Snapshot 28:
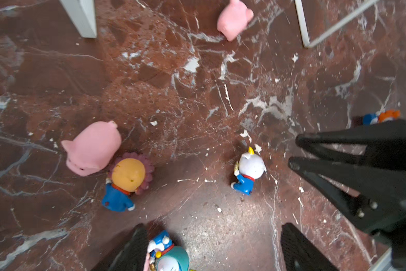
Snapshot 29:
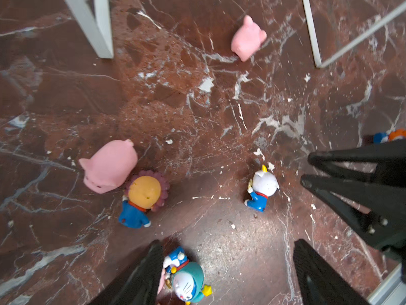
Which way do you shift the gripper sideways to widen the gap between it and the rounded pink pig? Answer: Right.
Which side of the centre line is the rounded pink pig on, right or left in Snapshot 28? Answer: Left.
